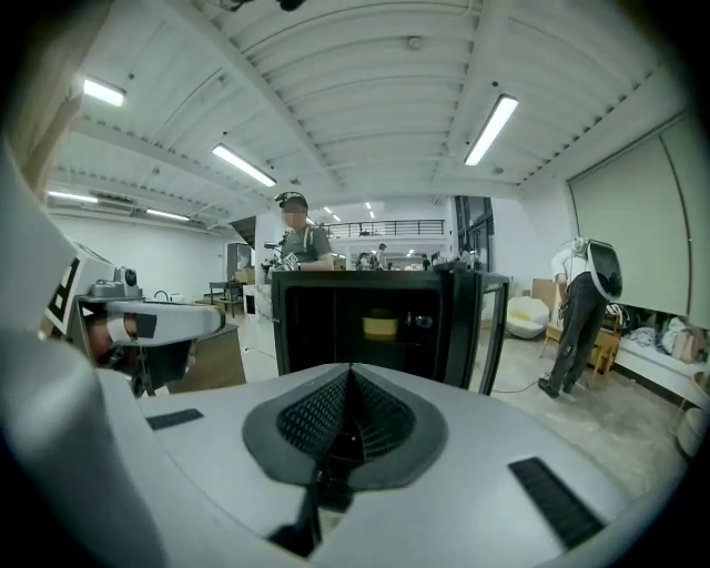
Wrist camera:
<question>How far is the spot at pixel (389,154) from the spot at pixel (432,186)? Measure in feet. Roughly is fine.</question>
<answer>My estimate is 4 feet.</answer>
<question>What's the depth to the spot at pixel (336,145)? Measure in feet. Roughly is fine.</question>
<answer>Its depth is about 7 feet.</answer>
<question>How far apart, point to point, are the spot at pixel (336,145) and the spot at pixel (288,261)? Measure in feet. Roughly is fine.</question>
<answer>7 feet</answer>
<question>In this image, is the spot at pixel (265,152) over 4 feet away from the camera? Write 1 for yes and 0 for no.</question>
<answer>1</answer>
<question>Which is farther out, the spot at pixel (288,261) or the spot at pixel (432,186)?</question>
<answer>The spot at pixel (432,186).</answer>
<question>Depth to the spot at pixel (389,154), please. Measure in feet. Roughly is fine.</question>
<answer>7 feet or so.</answer>
